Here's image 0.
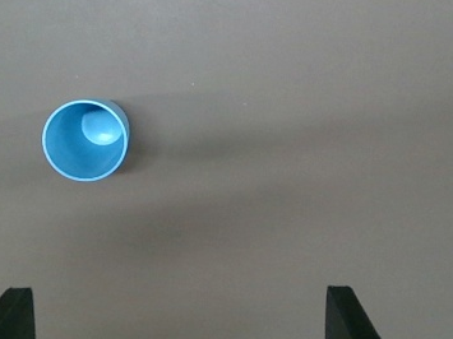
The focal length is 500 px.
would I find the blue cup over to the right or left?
Left

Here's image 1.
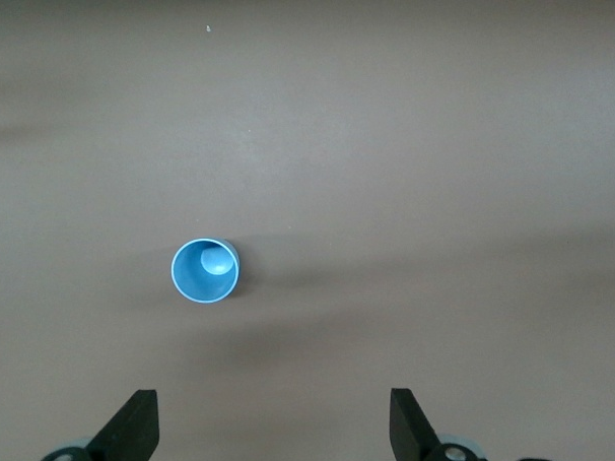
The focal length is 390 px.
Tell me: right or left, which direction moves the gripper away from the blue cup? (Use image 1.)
Right

